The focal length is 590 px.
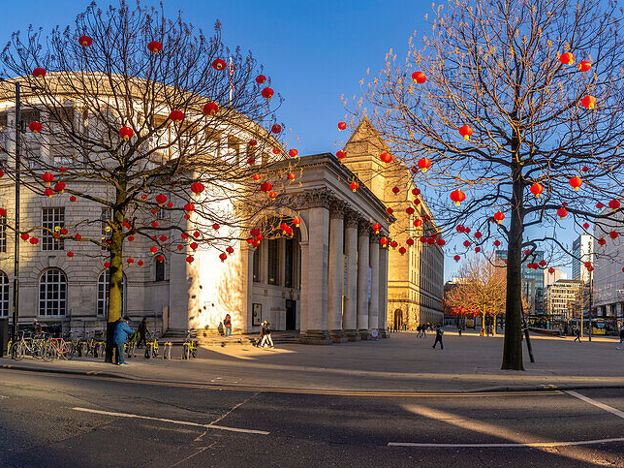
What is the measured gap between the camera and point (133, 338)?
2405cm

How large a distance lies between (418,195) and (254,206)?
9.01 metres

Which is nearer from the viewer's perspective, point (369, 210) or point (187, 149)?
point (187, 149)

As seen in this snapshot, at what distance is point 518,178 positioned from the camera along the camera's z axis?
657 inches

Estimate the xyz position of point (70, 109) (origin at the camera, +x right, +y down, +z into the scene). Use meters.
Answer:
(-9.97, -5.12, 24.44)

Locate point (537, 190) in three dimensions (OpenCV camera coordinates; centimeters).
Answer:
(463, -89, 1204)

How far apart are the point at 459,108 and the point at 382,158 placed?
3.88 metres

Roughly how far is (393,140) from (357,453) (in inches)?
469

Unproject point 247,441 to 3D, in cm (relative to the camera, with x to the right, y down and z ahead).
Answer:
(-89, 287, 811)

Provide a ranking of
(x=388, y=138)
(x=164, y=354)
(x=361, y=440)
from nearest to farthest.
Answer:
(x=361, y=440), (x=388, y=138), (x=164, y=354)

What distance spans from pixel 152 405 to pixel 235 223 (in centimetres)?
1843

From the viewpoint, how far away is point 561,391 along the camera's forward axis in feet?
48.3

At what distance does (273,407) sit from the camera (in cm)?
1137

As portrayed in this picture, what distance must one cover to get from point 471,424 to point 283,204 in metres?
21.7

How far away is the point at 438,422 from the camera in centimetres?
969

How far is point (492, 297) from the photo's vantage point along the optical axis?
7541cm

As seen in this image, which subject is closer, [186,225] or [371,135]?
[371,135]

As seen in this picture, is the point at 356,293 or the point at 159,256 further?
the point at 356,293

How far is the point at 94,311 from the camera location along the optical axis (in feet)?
129

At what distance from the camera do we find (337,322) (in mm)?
39871

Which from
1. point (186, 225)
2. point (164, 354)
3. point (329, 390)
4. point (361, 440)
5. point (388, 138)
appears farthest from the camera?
point (186, 225)

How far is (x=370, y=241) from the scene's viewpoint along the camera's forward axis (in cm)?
5419

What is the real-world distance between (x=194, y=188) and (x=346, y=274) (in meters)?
29.4
